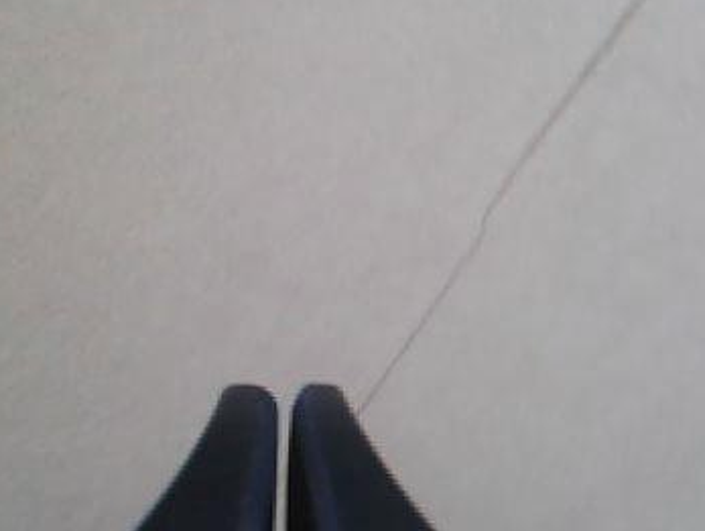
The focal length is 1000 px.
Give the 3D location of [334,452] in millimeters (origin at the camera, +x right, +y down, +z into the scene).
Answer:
(-2, 19, 102)

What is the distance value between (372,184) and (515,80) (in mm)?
58

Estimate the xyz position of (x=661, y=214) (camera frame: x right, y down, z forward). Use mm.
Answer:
(89, -15, 301)

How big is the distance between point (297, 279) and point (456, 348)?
0.048 metres

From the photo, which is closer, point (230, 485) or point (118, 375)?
point (230, 485)

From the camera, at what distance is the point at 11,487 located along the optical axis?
0.265 m

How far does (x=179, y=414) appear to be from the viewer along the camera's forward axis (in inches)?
10.78

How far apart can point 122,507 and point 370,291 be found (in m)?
0.089

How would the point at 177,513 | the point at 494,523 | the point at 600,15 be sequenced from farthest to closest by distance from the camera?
the point at 600,15 → the point at 494,523 → the point at 177,513

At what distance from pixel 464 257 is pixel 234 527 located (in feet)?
0.696

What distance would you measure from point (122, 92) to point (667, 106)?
0.168 metres

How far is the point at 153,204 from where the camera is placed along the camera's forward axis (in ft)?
0.970

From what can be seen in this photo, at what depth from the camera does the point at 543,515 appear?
269mm

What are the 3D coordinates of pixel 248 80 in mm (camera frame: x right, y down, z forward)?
(-33, -58, 312)

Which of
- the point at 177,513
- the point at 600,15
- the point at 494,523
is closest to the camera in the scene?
the point at 177,513

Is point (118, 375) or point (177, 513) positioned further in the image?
point (118, 375)

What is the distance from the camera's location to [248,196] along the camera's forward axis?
0.977 feet

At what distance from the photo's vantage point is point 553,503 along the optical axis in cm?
27.0

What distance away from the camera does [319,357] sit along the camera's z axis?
0.922ft

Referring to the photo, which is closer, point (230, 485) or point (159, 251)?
point (230, 485)

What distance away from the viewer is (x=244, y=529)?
0.087 meters

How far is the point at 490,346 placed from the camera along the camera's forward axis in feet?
0.934

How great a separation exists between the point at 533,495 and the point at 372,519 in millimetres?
190
